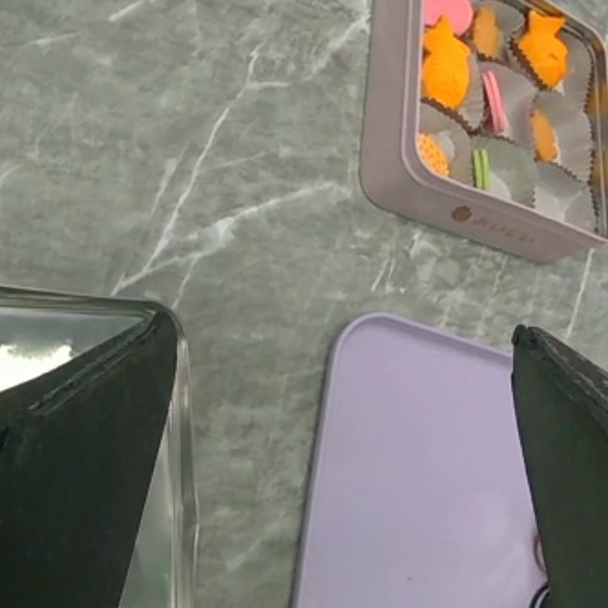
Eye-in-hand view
How far does the TCP still need to travel forward to reach the level of the tray at x=419, y=568?
Answer: The tray at x=419, y=568 is 0.036 m ahead.
can u tell if the tray at x=419, y=568 is left or right of gripper
Answer: Pretty sure it's right.
does the square pink tin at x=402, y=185 fall within 0.2 m of gripper tips
Answer: no
